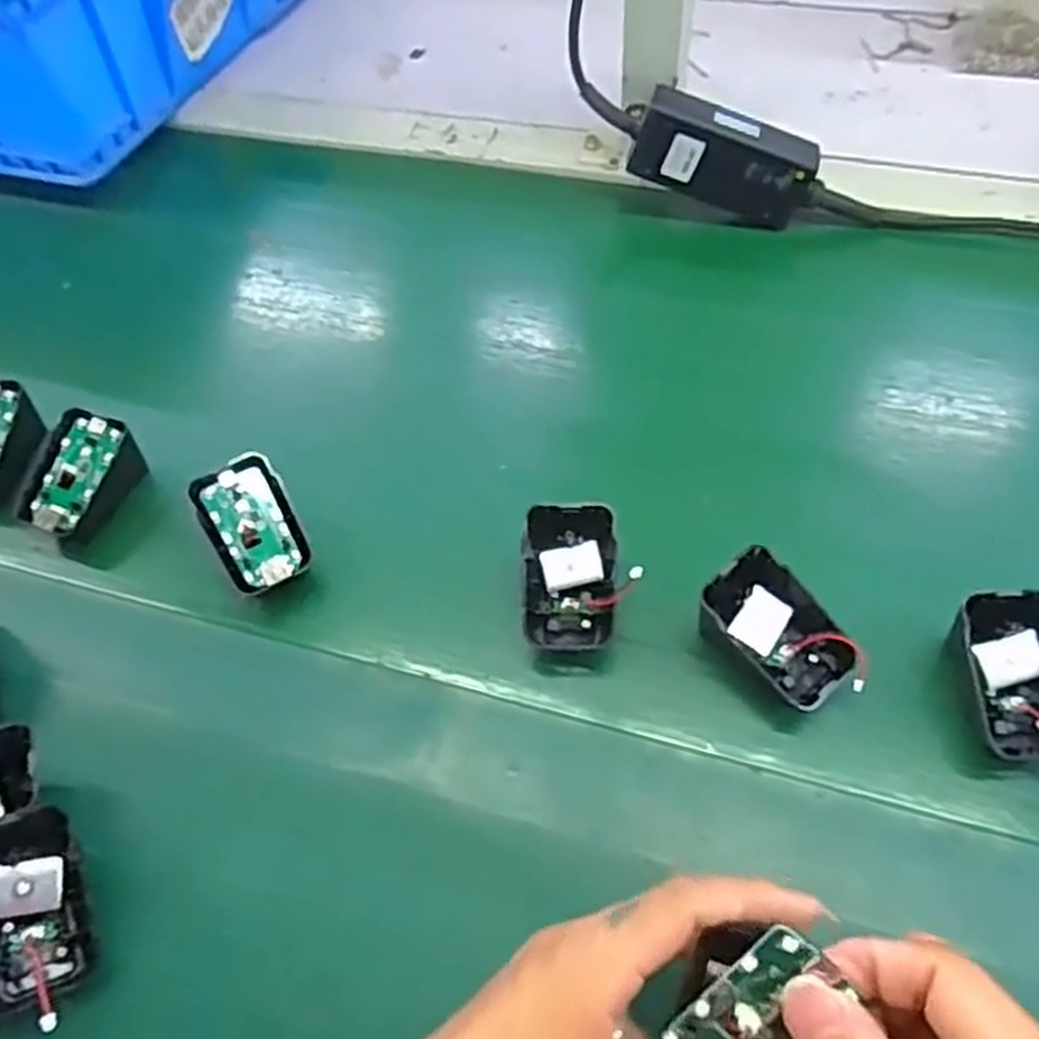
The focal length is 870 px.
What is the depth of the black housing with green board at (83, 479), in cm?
47.5
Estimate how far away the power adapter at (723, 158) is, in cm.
55.9
